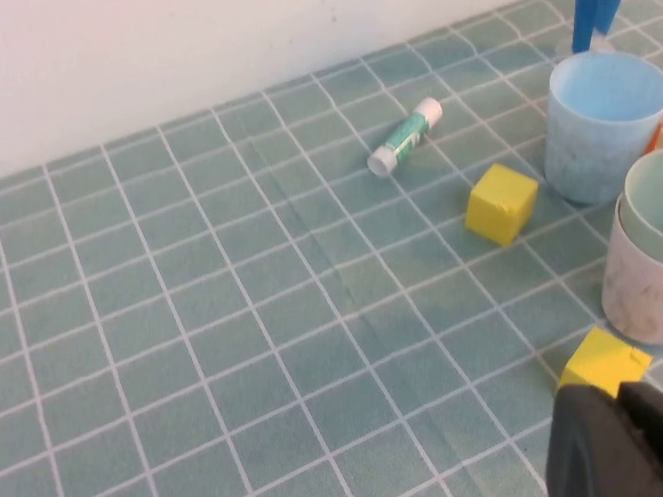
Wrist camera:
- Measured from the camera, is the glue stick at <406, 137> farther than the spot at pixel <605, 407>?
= Yes.
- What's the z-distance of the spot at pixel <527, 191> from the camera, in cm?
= 47.5
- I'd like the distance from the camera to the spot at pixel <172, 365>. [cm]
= 44.8
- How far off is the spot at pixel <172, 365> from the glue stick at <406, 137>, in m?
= 0.251
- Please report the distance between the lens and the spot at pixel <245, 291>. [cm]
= 48.2
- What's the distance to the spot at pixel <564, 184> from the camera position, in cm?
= 50.9
